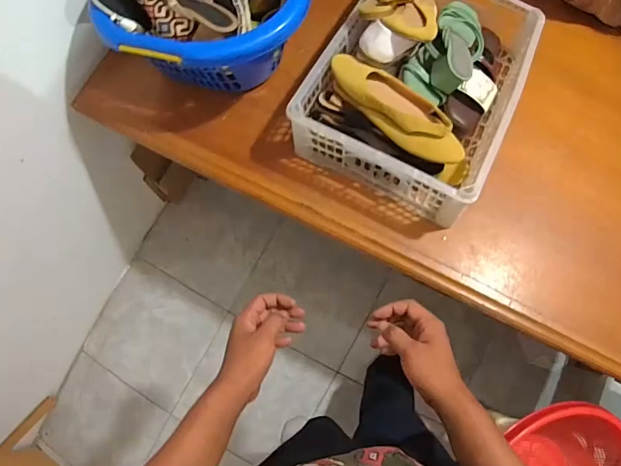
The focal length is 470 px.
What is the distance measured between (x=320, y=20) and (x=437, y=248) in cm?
54.5

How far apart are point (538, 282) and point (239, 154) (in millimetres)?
582

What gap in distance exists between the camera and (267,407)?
54.42 inches

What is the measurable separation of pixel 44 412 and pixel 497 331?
61.97 inches

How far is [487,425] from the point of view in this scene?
0.461 m

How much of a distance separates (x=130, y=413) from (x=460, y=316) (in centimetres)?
115.0

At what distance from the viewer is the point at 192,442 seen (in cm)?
46.4

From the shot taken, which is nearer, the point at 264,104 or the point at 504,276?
the point at 504,276

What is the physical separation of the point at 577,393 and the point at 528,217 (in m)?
1.016

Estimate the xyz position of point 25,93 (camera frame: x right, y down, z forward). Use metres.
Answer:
(-0.580, -0.281, 0.801)

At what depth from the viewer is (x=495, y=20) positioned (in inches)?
36.49

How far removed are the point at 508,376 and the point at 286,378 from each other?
714 millimetres

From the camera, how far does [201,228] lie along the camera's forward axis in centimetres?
161.5

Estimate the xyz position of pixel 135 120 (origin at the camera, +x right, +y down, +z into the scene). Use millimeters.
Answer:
(-358, -229, 894)

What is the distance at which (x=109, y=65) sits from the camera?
920 millimetres

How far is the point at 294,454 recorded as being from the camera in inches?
22.98

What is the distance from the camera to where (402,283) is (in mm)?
1495

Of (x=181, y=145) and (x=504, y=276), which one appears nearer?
(x=504, y=276)

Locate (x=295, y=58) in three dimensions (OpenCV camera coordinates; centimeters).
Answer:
(-3.0, -34.7, 89.2)

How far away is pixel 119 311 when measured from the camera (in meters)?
1.518
